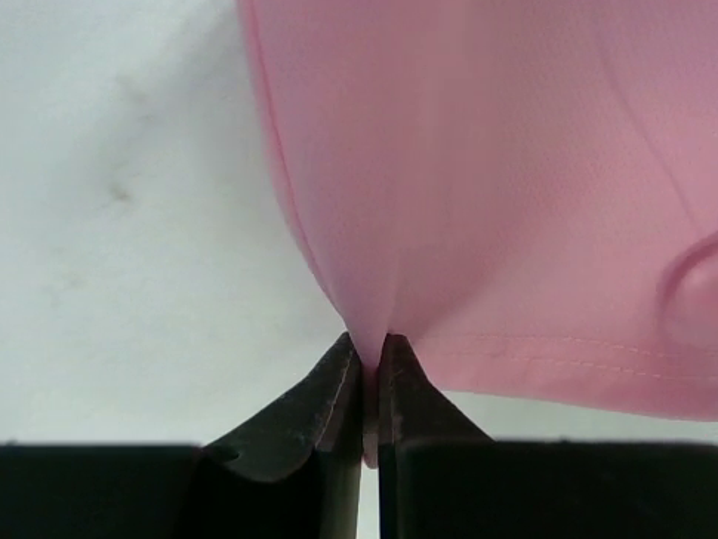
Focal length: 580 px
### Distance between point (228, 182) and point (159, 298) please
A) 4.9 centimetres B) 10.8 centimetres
A

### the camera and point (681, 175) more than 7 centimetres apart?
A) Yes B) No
A

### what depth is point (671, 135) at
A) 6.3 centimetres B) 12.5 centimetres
B

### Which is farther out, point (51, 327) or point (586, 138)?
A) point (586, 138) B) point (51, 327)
B

